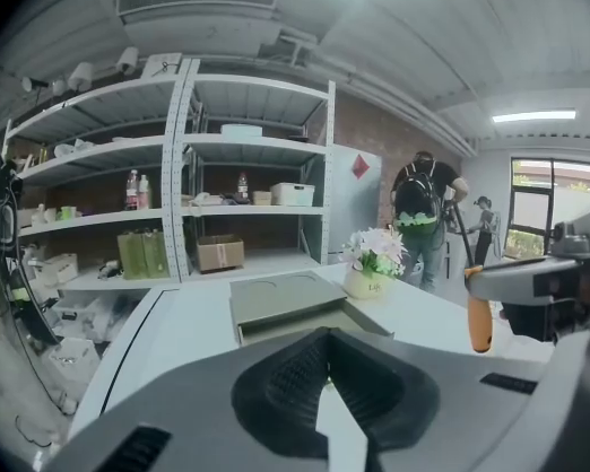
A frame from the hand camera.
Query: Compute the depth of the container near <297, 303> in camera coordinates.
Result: 33.2 centimetres.
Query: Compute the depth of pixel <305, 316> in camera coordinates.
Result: 34.6 centimetres.
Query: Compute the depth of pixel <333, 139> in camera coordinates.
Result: 181.0 centimetres.
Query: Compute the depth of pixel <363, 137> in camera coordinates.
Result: 191.3 centimetres.
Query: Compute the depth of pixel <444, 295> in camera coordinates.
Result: 174.8 centimetres.
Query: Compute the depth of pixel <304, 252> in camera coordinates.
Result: 160.6 centimetres.
